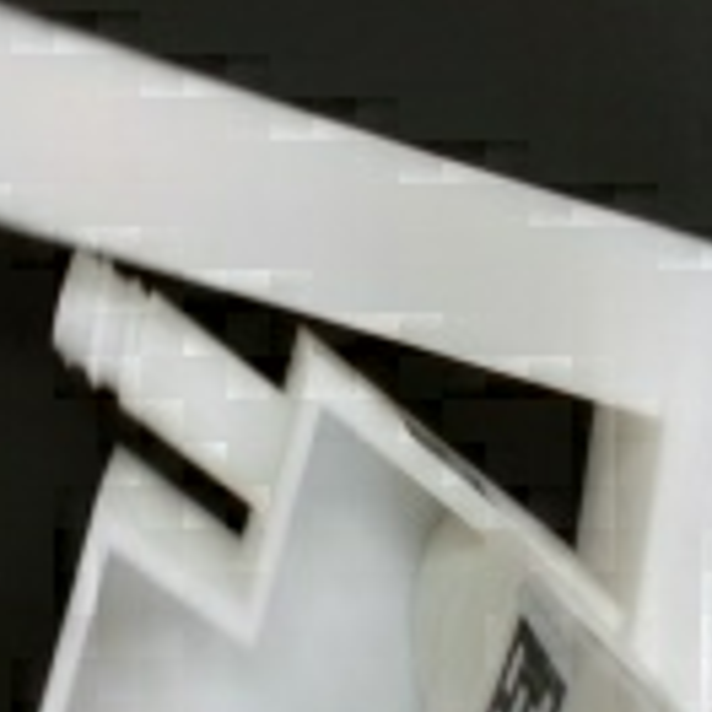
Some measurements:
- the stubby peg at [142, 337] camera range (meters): 0.164
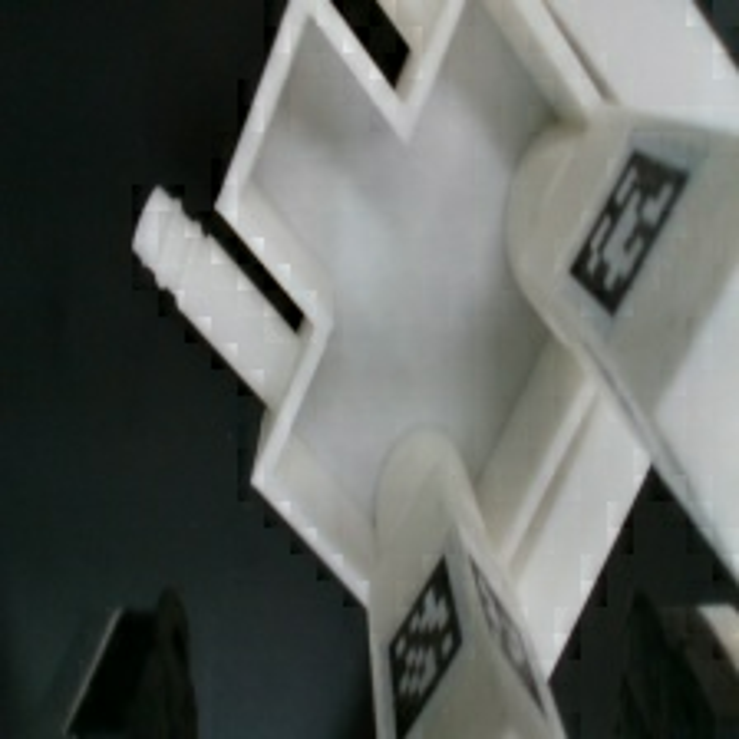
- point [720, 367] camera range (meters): 0.082
